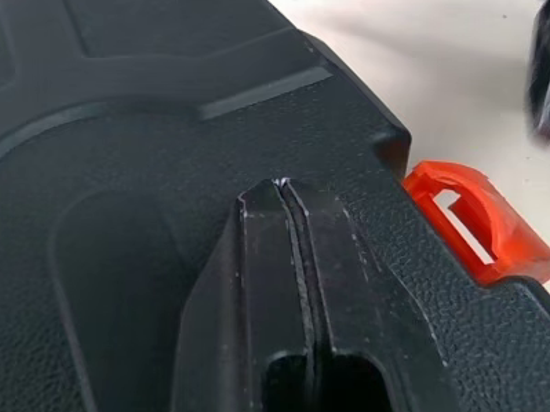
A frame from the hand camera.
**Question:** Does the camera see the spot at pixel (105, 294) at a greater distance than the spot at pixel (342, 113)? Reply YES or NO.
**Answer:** NO.

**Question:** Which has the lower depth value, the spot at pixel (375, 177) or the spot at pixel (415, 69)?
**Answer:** spot at pixel (375, 177)

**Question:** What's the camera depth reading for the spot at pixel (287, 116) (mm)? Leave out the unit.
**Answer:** 116

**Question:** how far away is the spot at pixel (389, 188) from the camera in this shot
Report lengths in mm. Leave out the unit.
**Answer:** 107

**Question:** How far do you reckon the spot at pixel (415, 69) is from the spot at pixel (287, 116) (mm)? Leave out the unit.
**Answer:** 119

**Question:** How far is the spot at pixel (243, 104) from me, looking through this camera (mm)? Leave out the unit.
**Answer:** 117

